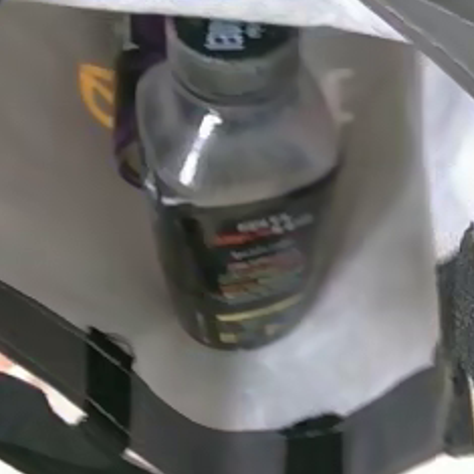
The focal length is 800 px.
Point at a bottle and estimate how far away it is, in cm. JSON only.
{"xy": [239, 138], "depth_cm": 25.7}
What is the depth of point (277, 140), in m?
0.260
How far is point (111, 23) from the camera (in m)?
0.382
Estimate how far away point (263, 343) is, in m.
0.351
